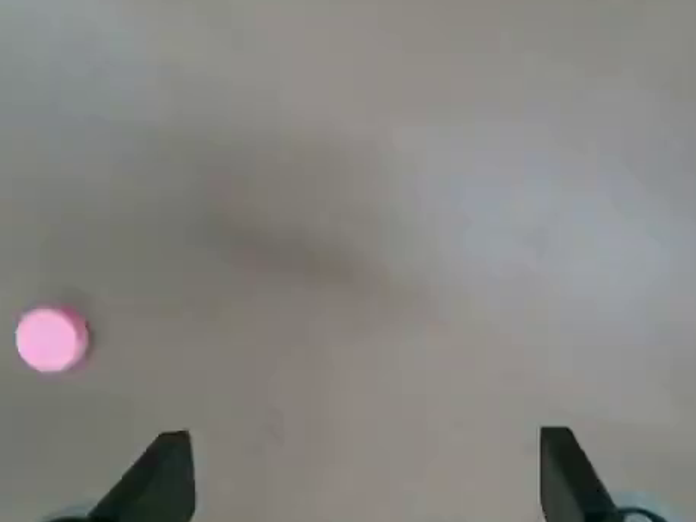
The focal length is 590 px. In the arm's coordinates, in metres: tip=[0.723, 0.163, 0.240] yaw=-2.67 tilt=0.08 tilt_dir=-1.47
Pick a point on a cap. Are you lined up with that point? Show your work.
Cap: at (52, 338)
Spot straight below the gripper: (382, 293)
Error right in the picture ≈ -0.210 m
Error up in the picture ≈ -0.025 m
Picture right, in the arm's axes = (cos(yaw), sin(yaw)) = (cos(-2.67), sin(-2.67)) = (-0.891, -0.454)
Picture up, in the arm's axes = (-sin(yaw), cos(yaw)) = (0.454, -0.891)
Move = error right * picture right + error up * picture up = -0.210 * (-0.891, -0.454) + (-0.025) * (0.454, -0.891) = (0.176, 0.118) m
Target = tip + move = (0.723, 0.163) + (0.176, 0.118) = (0.899, 0.281) m
Length of the move = sqrt(0.176^2 + 0.118^2) = 0.212 m
Lined up (within 0.02 m)? 0.212 >= 0.02, so no
